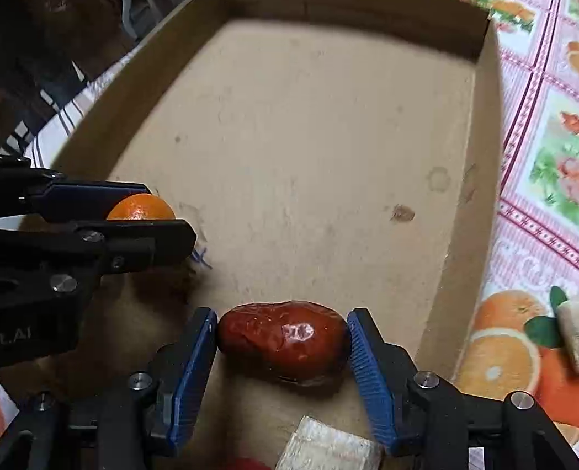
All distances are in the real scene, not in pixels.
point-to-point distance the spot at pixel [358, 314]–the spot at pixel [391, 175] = 3.0 inches
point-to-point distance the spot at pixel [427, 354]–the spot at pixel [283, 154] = 4.6 inches
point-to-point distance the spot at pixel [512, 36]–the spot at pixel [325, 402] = 11.1 inches
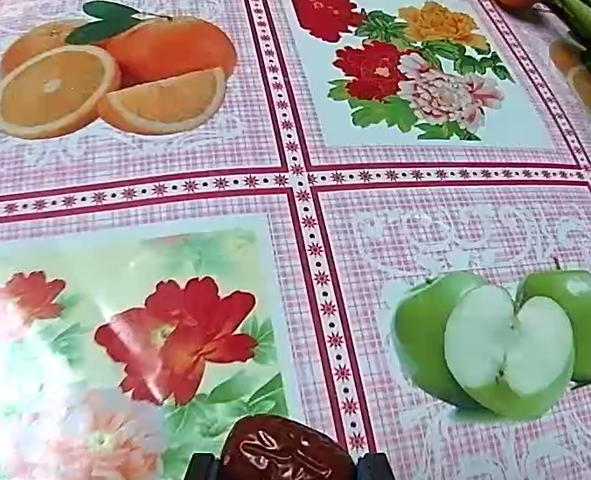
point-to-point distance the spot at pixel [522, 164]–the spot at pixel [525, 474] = 4.5 inches
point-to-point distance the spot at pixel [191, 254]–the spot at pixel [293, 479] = 2.8 inches
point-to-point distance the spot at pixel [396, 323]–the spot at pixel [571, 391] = 2.5 inches
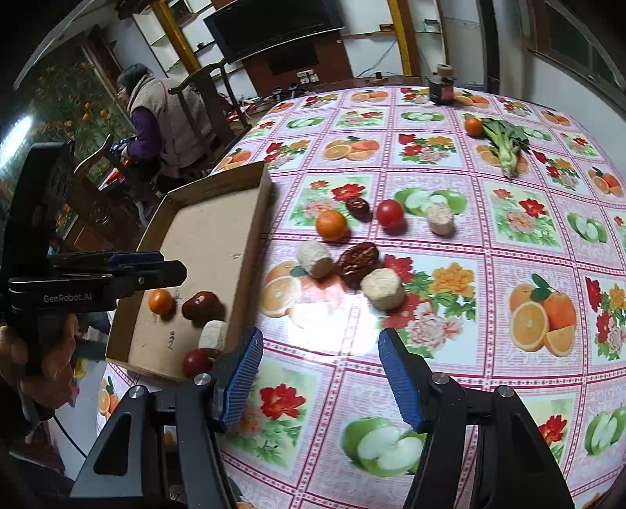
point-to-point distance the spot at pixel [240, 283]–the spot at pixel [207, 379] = 6.1 inches
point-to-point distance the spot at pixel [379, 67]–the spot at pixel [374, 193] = 90.4 inches
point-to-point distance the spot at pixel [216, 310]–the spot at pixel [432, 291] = 8.5 inches
